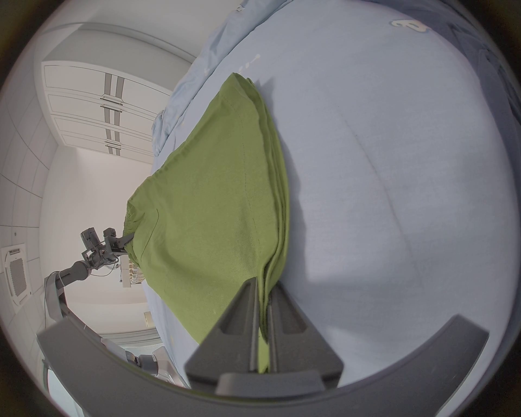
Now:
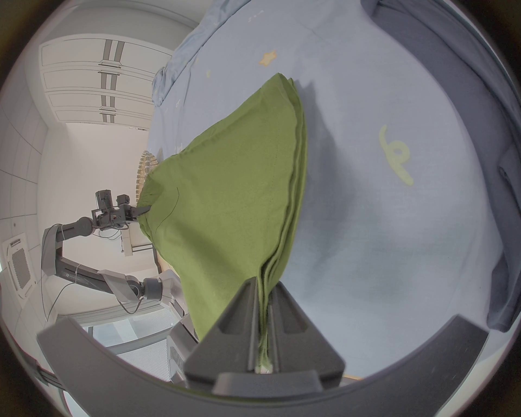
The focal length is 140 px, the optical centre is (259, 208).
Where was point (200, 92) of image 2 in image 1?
hidden
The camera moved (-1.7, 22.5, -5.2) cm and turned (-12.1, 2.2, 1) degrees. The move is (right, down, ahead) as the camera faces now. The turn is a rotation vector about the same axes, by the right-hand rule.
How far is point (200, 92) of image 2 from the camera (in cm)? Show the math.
In image 1: hidden, so can't triangulate
Depth by eye: about 28.8 cm
